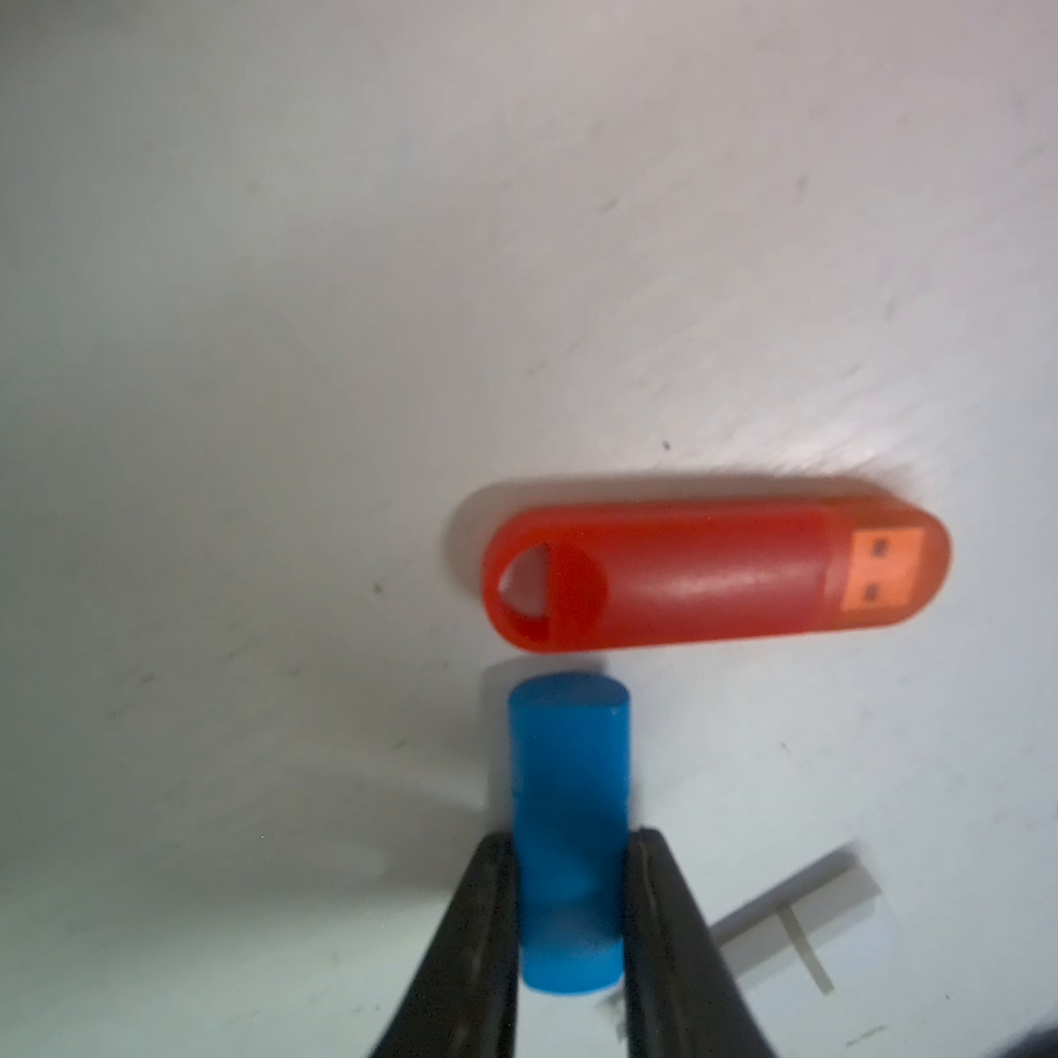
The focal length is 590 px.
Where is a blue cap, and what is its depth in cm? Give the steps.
Location: (567, 761)
Edge pixels: (569, 672), (572, 995)
Size in the image = sqrt((572 - 569)^2 + (995 - 672)^2) = 323 px
Physical size: about 4.9 cm
Distance = focal length * physical size / size in the image = 590 * 4.9 / 323 = 9.0 cm
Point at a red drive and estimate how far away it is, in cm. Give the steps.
Location: (710, 572)
Edge pixels: (712, 500), (721, 640)
Size in the image = sqrt((721 - 712)^2 + (640 - 500)^2) = 140 px
Physical size: about 1.7 cm
Distance = focal length * physical size / size in the image = 590 * 1.7 / 140 = 7.2 cm
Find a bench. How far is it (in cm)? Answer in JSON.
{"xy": [105, 367], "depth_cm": 6.2}
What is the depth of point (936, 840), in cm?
11.3
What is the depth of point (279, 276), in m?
0.061
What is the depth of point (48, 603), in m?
0.069
